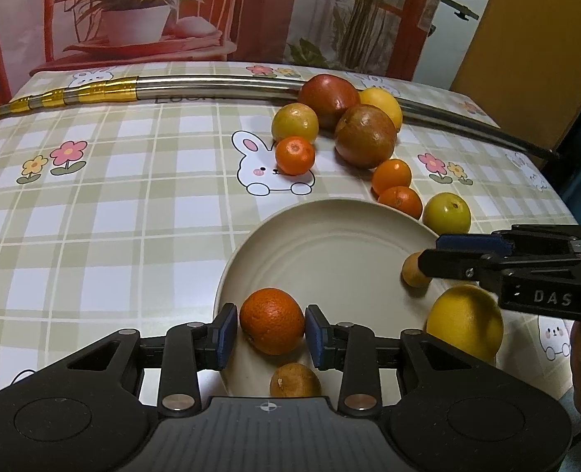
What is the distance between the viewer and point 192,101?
1.024 feet

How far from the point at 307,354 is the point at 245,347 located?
0.036 meters

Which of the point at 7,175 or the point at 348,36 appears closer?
the point at 7,175

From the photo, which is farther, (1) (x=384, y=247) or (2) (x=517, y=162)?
(2) (x=517, y=162)

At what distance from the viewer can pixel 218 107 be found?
1.023ft

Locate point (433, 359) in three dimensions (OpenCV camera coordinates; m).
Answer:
(0.045, 0.038, 0.083)

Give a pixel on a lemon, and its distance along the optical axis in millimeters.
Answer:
(465, 323), 152 millimeters

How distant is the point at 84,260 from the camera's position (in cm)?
17.4

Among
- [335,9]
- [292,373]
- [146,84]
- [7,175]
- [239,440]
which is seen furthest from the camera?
[335,9]

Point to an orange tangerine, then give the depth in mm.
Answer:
(272, 321), 139 mm

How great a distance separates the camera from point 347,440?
0.049 meters

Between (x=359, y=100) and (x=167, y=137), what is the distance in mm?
202

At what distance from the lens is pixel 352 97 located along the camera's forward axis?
0.295 meters

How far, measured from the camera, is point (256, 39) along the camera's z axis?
1.803ft

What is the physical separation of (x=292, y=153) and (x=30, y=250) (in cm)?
22.1

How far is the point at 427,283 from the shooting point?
0.203 m

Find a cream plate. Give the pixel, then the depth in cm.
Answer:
(329, 247), 21.5 cm

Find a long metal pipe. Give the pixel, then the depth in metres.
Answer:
(213, 86), 0.309 metres

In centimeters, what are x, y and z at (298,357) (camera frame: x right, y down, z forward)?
(0.5, 6.9, 16.7)

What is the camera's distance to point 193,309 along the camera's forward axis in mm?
175

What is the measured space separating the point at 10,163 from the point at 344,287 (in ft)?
1.086
